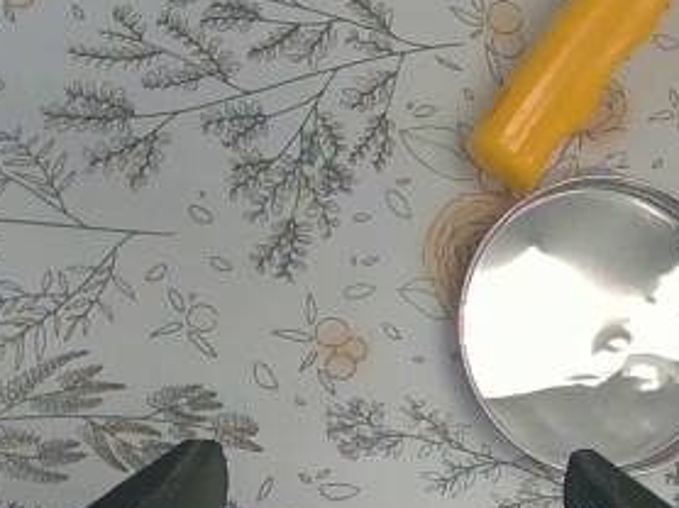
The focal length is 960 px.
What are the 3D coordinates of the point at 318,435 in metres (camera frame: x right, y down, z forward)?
(-0.006, 0.052, 0.271)

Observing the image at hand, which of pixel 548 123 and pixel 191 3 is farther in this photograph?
pixel 191 3

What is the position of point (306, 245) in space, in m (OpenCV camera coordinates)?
(-0.009, -0.002, 0.278)

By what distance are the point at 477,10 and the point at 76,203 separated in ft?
0.42

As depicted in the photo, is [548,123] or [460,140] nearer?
[548,123]

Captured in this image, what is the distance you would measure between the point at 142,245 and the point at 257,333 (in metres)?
0.04

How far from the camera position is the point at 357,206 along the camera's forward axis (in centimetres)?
28.1

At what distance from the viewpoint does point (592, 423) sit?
27.6cm

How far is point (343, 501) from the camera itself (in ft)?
0.88

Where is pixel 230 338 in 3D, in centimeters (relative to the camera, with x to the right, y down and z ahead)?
(-3.1, 2.4, 27.3)

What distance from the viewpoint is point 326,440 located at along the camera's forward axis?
27.1 cm

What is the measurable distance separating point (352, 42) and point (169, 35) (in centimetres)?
5.2

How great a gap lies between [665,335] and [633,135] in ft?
0.20

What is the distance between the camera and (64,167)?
277 millimetres

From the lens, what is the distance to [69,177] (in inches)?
10.90

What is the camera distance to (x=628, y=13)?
0.866 feet

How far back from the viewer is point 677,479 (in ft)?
0.91

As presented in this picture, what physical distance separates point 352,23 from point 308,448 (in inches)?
4.88

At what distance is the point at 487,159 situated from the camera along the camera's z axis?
0.27 m

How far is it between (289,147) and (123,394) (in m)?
0.08
